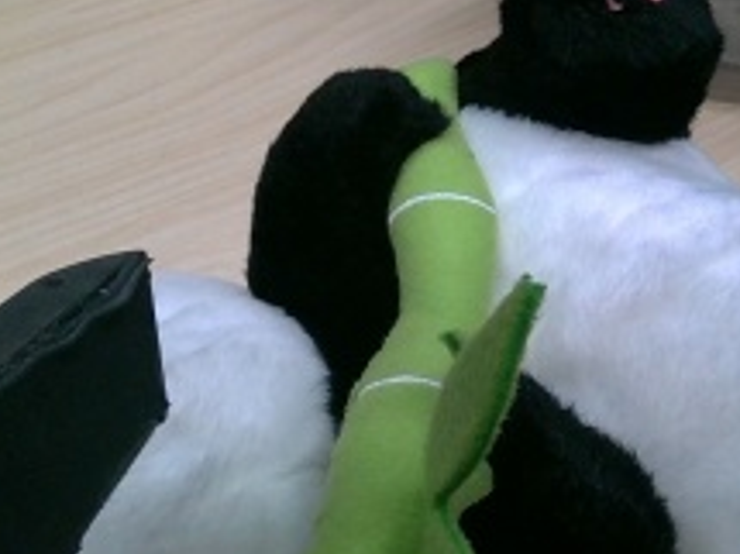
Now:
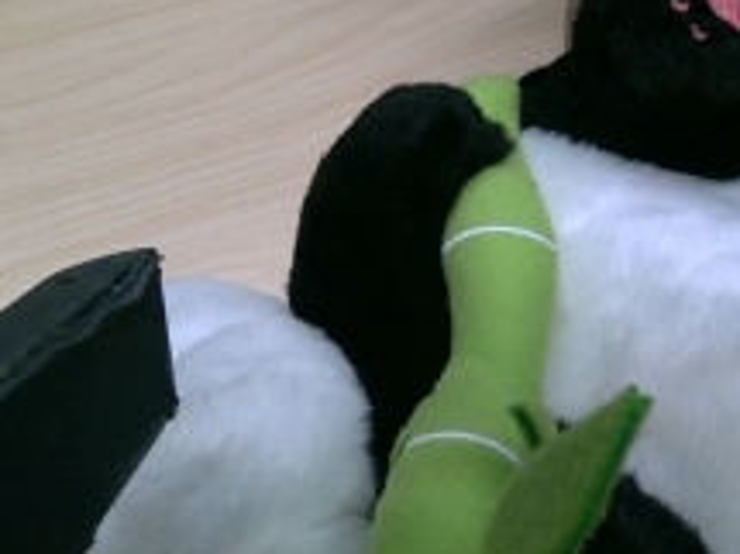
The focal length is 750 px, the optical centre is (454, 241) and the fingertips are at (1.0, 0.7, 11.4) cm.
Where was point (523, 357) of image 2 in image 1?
[466, 309]
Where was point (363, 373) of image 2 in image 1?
[320, 342]
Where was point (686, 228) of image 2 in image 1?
[616, 187]
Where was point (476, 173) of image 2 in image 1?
[416, 148]
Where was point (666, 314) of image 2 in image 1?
[598, 263]
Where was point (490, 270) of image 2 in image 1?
[432, 233]
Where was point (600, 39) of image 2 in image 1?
[524, 16]
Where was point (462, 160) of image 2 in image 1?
[402, 135]
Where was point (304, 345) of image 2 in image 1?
[263, 319]
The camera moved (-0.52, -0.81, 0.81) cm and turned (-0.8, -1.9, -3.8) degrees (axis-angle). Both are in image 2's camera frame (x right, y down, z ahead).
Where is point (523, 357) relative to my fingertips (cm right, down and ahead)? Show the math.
Match in image 1: (466, 309)
Lens distortion: small
Corrected for the turn = (466, 309) rotated by (0.8, 1.9, 3.8) degrees = (487, 300)
Disparity in y = 300 − 357 = -57 px
Pixels from centre = 300 − 241 = 59 px
Depth = (focal length × move down − pixels from centre × move ahead) ÷ disparity = (750 × (-0.81) − 59 × 0.81) ÷ (-57) = (-607.5 − 47.79) ÷ (-57) = -655.29 ÷ (-57) = 11.5 cm
Right of the camera = (x − centre x) × depth ÷ focal length = (523 − 454) × 11.5 ÷ 750 = 1.1 cm
Down from the camera = (y − centre y) × depth ÷ focal length = (357 − 241) × 11.5 ÷ 750 = 1.8 cm
From the fingertips = (right, down, depth) − fingertips = (1.1, 1.8, 11.5) − (1.0, 0.7, 11.4) = (0.1, 1.1, 0.1) cm
Between the fingers? maybe
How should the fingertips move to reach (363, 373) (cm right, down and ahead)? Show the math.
Match in image 1: (320, 342)
Lens distortion: small
Corrected for the turn = (320, 342) rotated by (0.8, 1.9, 3.8) degrees = (340, 323)
Disparity in y = 323 − 373 = -50 px
Pixels from centre = 323 − 241 = 82 px
Depth = (focal length × move down − pixels from centre × move ahead) ÷ disparity = (750 × (-0.81) − 82 × 0.81) ÷ (-50) = (-607.5 − 66.42) ÷ (-50) = -673.92 ÷ (-50) = 13.5 cm
Right of the camera = (x − centre x) × depth ÷ focal length = (363 − 454) × 13.5 ÷ 750 = -1.6 cm
Down from the camera = (y − centre y) × depth ÷ focal length = (373 − 241) × 13.5 ÷ 750 = 2.4 cm
From the fingertips = (right, down, depth) − fingertips = (-1.6, 2.4, 13.5) − (1.0, 0.7, 11.4) = (-2.6, 1.7, 2.1) cm
Between the fingers? no
